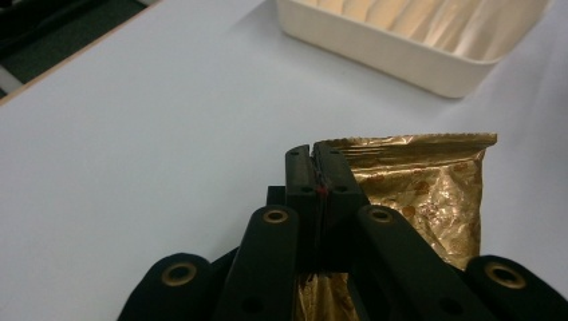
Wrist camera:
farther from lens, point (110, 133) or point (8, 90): point (8, 90)
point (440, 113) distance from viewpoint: 0.27 m
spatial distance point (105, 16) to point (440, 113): 1.83 m
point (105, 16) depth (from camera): 1.54 m
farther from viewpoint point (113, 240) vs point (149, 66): point (149, 66)
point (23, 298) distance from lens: 0.19 m
